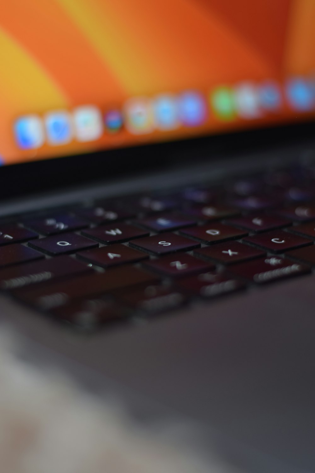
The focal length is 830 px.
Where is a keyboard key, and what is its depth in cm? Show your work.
Position in the image: (82, 287)
Opposite edges: (17, 297), (157, 276)
Apparent size = sqrt((157 - 17)^2 + (297 - 276)^2) = 142 px
Physical size ≈ 3.9 cm
Depth = focal length * physical size / apparent size = 830 * 3.9 / 142 = 22.8 cm
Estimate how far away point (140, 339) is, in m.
0.212
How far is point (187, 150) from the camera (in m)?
0.338
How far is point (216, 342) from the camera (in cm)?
21.4
